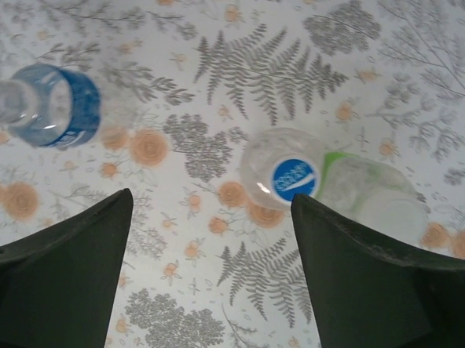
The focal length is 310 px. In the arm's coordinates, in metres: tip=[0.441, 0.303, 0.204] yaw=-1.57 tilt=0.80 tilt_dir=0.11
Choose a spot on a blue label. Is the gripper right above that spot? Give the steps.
Blue label: at (294, 177)
Going straight down, the gripper lands at: (233, 163)
Offset right in the image: about 0.043 m
Offset up in the image: about 0.008 m (as if seen from straight overhead; perspective puts the point's pixel below the landing spot)
Image right, in the arm's axes = (cos(yaw), sin(yaw)) = (cos(-1.57), sin(-1.57)) = (0.001, -1.000)
Image up, in the arm's axes = (-sin(yaw), cos(yaw)) = (1.000, 0.001)
Move = offset right * image right + offset up * image up = 0.043 * (0.001, -1.000) + 0.008 * (1.000, 0.001) = (0.008, -0.043) m
Target = tip + move = (0.441, 0.303) + (0.008, -0.043) = (0.449, 0.260) m
Distance to move = sqrt(0.008^2 + (-0.043)^2) = 0.044 m
Lined up (within 0.02 m)? 0.044 >= 0.02, so no
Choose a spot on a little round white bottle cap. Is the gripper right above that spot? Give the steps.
Little round white bottle cap: at (390, 212)
Going straight down, the gripper lands at: (233, 163)
Offset right in the image: about 0.098 m
Offset up in the image: about -0.012 m
Image right, in the arm's axes = (cos(yaw), sin(yaw)) = (cos(-1.57), sin(-1.57)) = (0.001, -1.000)
Image up, in the arm's axes = (-sin(yaw), cos(yaw)) = (1.000, 0.001)
Move = offset right * image right + offset up * image up = 0.098 * (0.001, -1.000) + (-0.012) * (1.000, 0.001) = (-0.012, -0.098) m
Target = tip + move = (0.441, 0.303) + (-0.012, -0.098) = (0.429, 0.205) m
Distance to move = sqrt((-0.012)^2 + (-0.098)^2) = 0.099 m
Lined up (within 0.02 m)? 0.099 >= 0.02, so no
